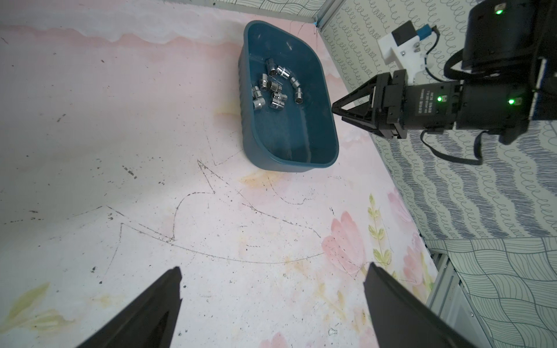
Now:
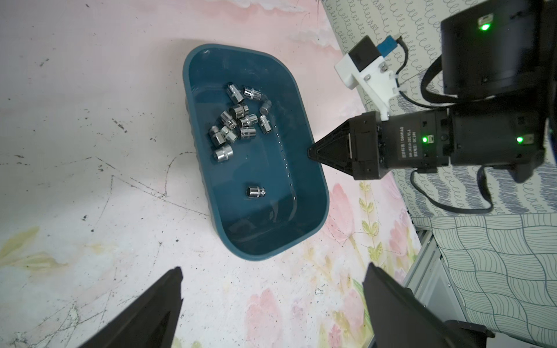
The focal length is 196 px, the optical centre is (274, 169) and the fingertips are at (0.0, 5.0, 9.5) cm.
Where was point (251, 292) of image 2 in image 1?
[262, 338]
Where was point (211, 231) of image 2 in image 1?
[219, 273]
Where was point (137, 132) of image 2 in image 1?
[146, 176]
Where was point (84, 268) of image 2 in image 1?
[91, 324]
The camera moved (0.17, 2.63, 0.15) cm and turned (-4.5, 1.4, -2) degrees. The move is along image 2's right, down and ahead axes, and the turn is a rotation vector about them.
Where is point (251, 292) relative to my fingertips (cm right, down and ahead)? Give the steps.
In image 1: (262, 338)
Lens distortion: small, but non-square pixels can throw off triangulation
Estimated depth ~ 26.1 cm
Right of the camera ~ -3.1 cm
Down from the camera ~ 15.4 cm
Offset = (right, down, depth) - fingertips = (-3.1, 15.4, 26.1) - (0.0, 5.0, 9.5) = (-3.1, 10.4, 16.6) cm
Would the fingertips close on that exact spot? no
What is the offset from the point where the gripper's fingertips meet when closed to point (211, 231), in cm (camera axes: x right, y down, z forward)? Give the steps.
In image 1: (219, 273)
Lens distortion: small, but non-square pixels can throw off triangulation
Estimated depth ~ 25.2 cm
Right of the camera ~ -8.1 cm
Down from the camera ~ 7.5 cm
Offset = (right, down, depth) - fingertips = (-8.1, 7.5, 25.2) - (0.0, 5.0, 9.5) = (-8.1, 2.5, 15.7) cm
Would the fingertips close on that exact spot? no
